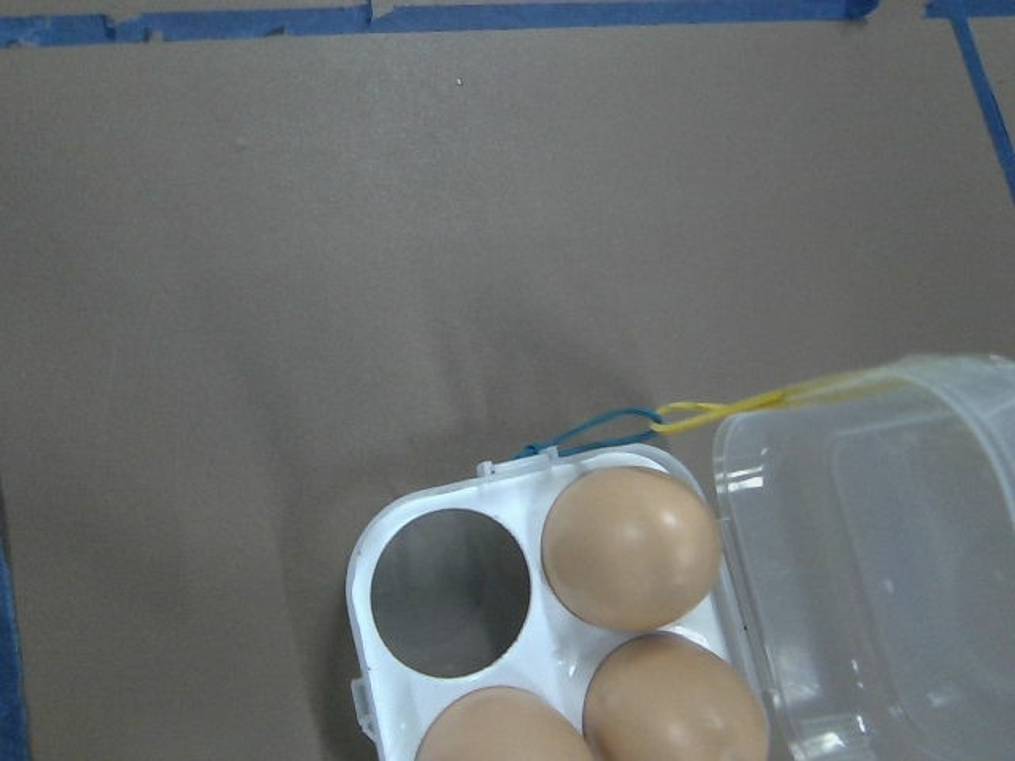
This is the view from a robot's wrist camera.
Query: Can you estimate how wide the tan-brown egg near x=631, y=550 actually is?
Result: About 46 millimetres.
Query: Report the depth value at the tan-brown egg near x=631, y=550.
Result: It's about 185 millimetres away.
